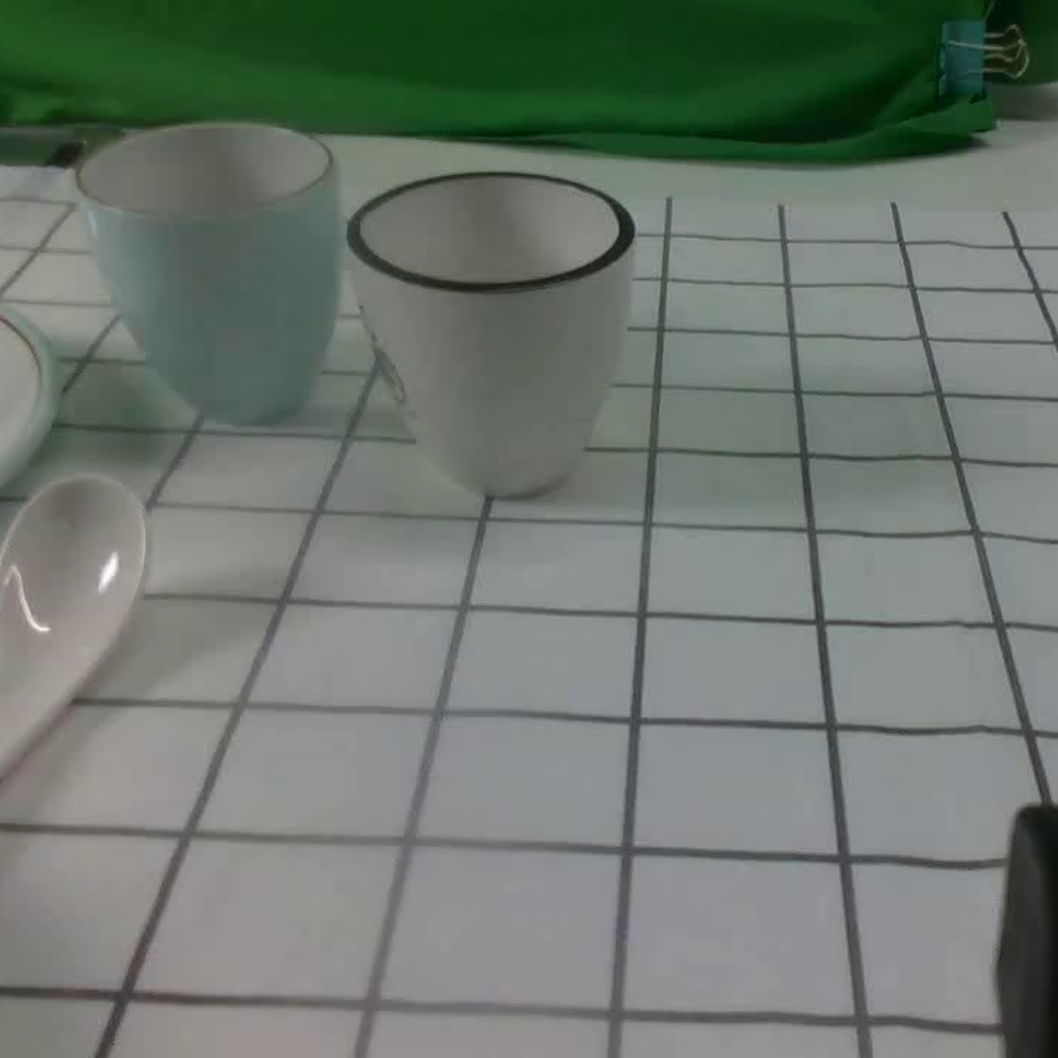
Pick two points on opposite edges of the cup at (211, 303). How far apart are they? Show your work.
Actual span ≈ 8.9 cm
Endpoints: (206, 123), (215, 417)
Span in the image = √((215 − 206)² + (417 − 123)²) = 294 px
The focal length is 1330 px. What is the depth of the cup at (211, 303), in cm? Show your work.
Depth = focal length × actual span ÷ span in the image = 1330 × 8.9 ÷ 294 = 40.3 cm
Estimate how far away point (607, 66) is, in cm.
60.8
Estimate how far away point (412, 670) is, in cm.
33.7
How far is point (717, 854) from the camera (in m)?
0.293
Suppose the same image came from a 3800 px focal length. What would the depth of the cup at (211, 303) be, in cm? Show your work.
Depth = focal length × actual span ÷ span in the image = 3800 × 8.9 ÷ 294 = 115.0 cm
